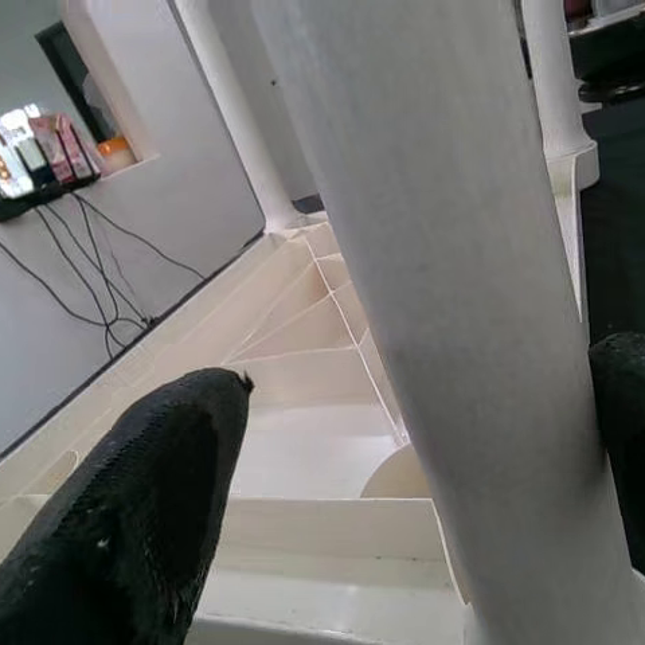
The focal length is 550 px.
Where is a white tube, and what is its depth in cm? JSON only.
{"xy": [410, 94], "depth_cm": 6.6}
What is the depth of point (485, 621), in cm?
9.6
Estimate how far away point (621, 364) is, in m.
0.084
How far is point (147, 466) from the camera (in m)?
0.067
